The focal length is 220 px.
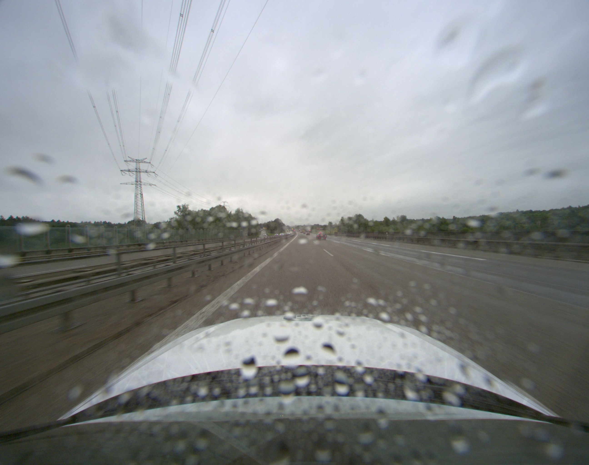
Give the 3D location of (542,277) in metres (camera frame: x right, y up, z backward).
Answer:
(8.03, -1.50, -7.25)

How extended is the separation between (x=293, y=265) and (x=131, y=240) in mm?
32772

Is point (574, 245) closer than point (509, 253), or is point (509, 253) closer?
point (574, 245)

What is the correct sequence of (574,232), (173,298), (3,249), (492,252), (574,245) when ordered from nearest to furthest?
(173,298), (574,245), (574,232), (492,252), (3,249)

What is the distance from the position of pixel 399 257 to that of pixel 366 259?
8.74 ft

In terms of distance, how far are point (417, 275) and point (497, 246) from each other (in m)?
15.1

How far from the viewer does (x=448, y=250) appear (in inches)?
693

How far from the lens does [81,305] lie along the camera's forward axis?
330cm

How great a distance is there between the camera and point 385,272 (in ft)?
27.6

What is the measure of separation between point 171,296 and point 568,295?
30.5 feet

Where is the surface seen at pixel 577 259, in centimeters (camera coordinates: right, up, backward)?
(1393, -140, -1100)

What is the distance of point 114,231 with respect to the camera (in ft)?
98.1

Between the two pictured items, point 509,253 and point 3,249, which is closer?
point 509,253

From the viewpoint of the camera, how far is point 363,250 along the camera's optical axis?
18958 mm

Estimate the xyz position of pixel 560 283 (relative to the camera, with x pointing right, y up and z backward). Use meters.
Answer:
(7.51, -1.48, -6.32)

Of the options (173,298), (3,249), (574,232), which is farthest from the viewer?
(3,249)

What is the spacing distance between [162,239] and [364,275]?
41741 millimetres

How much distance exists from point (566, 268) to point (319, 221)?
35.8 metres

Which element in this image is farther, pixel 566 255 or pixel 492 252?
pixel 492 252

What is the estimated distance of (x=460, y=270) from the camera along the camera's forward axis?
28.6 ft

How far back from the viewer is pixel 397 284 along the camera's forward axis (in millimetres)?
6512

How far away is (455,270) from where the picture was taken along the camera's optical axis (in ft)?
29.2

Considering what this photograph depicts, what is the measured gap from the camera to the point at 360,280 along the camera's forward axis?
714cm
